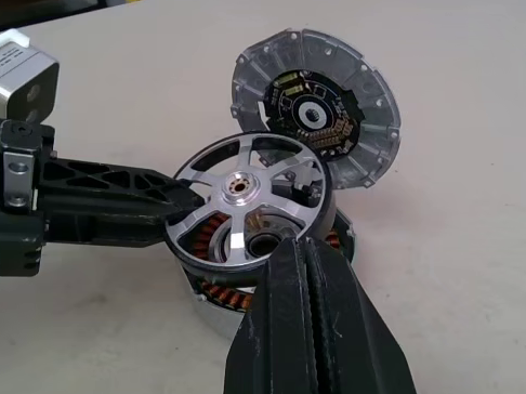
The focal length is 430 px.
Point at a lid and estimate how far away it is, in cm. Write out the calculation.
Position in the image: (305, 87)
Opposite edges: (241, 53), (396, 151)
Size in pixels = √((396 - 241)² + (151 - 53)²) = 183 px
Real size ≈ 9.0 cm
Distance from the camera = focal length × real size / size in pixels = 430 × 9.0 / 183 = 21.1 cm
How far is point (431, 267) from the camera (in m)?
0.234
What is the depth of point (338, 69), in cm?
19.4
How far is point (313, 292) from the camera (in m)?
0.079
